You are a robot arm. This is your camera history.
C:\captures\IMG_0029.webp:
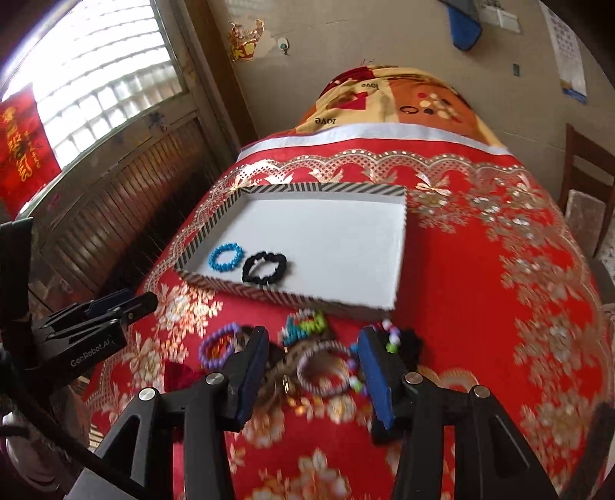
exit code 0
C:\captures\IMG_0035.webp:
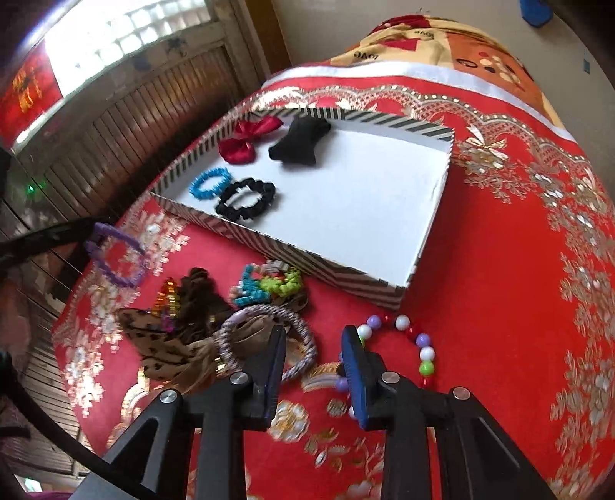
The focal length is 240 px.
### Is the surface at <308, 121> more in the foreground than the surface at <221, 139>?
yes

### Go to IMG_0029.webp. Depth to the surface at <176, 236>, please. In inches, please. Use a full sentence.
The z-distance from the camera to the surface at <176, 236> is 18.7 inches.

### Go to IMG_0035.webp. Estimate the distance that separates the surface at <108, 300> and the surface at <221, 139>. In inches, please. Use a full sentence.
The 3D distance between the surface at <108, 300> and the surface at <221, 139> comes to 11.6 inches.

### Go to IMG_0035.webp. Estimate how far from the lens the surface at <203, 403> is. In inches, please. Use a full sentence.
Along the camera's viewing axis, the surface at <203, 403> is 2.6 inches out.

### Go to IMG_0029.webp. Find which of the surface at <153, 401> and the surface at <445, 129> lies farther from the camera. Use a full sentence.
Checking the surface at <153, 401> against the surface at <445, 129>, the farther from the camera turns out to be the surface at <445, 129>.

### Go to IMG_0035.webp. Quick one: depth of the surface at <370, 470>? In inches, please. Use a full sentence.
Along the camera's viewing axis, the surface at <370, 470> is 4.0 inches out.

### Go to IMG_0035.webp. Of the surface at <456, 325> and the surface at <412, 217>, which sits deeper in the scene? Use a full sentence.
Between the surface at <456, 325> and the surface at <412, 217>, the greater distance from the camera belongs to the surface at <412, 217>.

